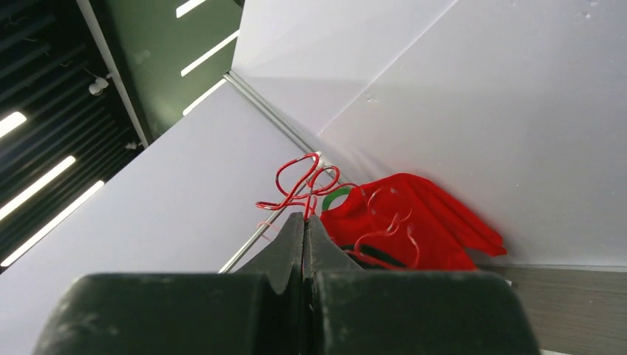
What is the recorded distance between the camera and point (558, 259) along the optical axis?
709mm

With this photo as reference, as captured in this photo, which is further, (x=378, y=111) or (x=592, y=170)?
(x=378, y=111)

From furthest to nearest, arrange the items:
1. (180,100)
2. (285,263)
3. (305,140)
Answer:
1. (180,100)
2. (305,140)
3. (285,263)

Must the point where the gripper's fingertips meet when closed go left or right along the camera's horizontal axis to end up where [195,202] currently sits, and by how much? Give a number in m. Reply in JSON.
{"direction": "left", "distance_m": 0.320}

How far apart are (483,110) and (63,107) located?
2.85 metres

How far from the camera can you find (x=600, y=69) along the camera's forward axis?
412 mm

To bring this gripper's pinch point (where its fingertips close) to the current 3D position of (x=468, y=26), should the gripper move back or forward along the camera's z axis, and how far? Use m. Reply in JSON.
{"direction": "forward", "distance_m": 0.335}

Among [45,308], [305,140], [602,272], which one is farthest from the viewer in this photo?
[305,140]

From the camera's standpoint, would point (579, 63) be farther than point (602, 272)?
No

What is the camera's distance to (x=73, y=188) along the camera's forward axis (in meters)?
3.12

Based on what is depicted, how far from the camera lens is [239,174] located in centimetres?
95.7

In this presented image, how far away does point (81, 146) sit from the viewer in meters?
2.82

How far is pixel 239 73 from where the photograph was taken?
1026 mm

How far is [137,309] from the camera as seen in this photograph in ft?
0.11

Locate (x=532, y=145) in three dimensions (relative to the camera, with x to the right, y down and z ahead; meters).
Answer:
(0.385, -0.062, 0.547)

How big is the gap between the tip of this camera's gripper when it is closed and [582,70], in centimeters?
48.9

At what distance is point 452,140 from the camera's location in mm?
655

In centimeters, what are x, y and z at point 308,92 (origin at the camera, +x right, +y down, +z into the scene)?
(-0.2, -23.8, 85.9)

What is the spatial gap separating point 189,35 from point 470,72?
8.670ft

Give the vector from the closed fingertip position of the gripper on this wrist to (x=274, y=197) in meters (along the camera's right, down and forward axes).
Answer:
(-0.103, 0.029, 0.820)

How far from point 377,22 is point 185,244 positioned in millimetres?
716

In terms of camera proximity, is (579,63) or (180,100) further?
(180,100)

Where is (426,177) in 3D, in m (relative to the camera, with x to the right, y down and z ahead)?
(0.291, -0.011, 0.792)

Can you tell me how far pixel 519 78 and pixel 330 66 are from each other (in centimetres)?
39.0

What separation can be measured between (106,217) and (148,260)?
0.16 meters

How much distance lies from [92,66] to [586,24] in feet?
9.29

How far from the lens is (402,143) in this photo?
2.488 feet
